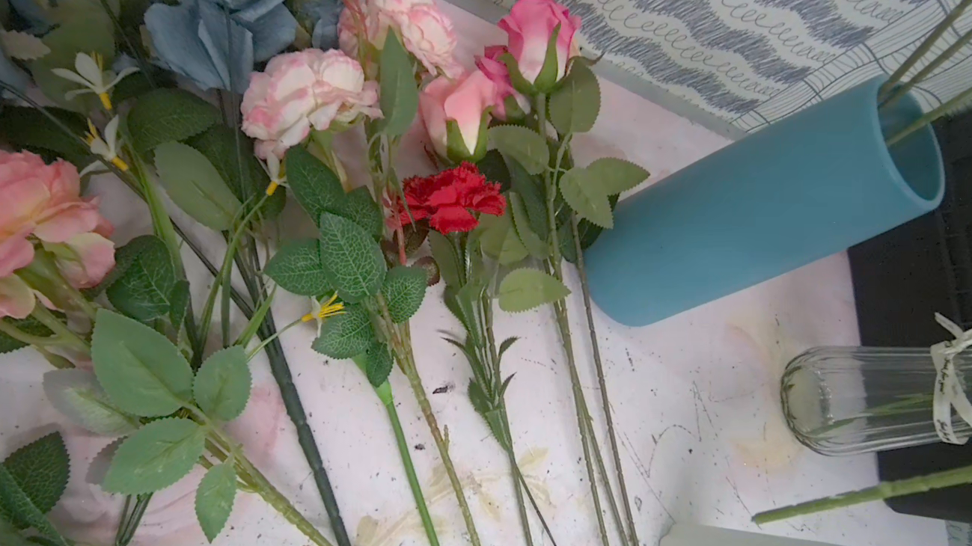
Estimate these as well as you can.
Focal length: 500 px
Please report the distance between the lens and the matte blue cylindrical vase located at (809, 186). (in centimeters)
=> Roughly 26.8 centimeters.
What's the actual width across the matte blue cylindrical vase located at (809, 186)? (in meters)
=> Roughly 0.080 meters.
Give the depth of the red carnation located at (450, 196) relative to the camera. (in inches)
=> Roughly 12.0 inches.
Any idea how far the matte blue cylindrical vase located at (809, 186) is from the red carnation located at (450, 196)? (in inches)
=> Roughly 7.8 inches.
